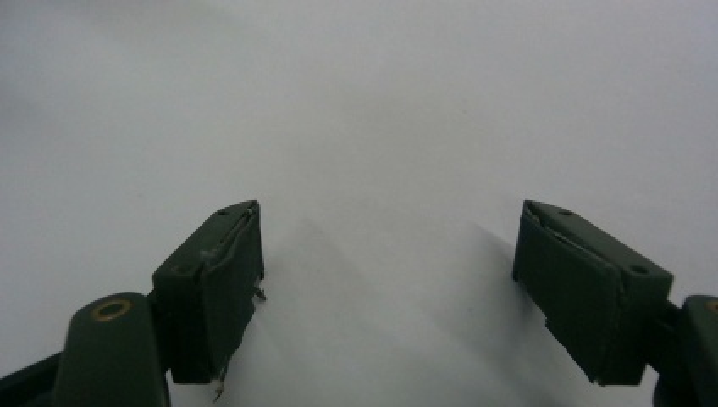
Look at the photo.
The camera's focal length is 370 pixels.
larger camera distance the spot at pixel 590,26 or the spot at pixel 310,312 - The spot at pixel 590,26
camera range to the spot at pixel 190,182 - 11.7 cm
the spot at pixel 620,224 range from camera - 11.2 cm
